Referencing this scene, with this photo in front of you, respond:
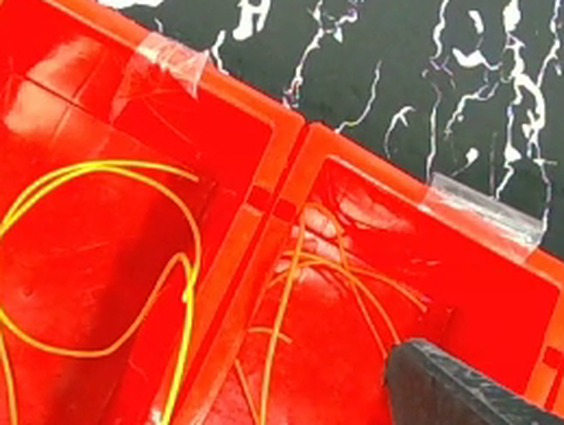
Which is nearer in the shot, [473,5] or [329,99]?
[329,99]

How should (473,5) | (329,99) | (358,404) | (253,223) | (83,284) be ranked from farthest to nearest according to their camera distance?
1. (473,5)
2. (329,99)
3. (358,404)
4. (83,284)
5. (253,223)

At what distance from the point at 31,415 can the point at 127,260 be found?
0.239 ft

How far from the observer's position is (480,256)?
319 mm

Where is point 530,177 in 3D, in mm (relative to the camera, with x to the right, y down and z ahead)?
(117, -16, 420)

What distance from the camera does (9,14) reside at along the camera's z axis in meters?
0.29

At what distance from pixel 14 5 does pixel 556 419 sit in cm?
23.6

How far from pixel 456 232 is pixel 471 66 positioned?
0.14 meters

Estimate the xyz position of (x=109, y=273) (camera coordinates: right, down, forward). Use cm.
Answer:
(-7.1, 2.5, 34.3)

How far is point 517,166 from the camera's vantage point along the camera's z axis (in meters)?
0.42

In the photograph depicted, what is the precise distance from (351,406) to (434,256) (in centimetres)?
7.8

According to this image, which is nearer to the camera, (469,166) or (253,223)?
(253,223)

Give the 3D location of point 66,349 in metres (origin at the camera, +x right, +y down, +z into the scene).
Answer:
(-0.086, 0.055, 0.329)

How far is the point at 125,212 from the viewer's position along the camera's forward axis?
1.148ft

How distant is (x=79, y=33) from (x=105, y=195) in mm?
80

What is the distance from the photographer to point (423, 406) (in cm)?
13.4

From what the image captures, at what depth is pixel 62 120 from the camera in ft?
1.14

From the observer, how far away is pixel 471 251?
1.044 ft

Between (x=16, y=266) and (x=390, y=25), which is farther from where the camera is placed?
(x=390, y=25)

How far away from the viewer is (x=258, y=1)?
39.4 cm

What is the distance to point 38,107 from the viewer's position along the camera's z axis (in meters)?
0.34

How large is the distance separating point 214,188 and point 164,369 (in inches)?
4.08

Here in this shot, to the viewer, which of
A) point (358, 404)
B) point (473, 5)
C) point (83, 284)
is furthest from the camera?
point (473, 5)
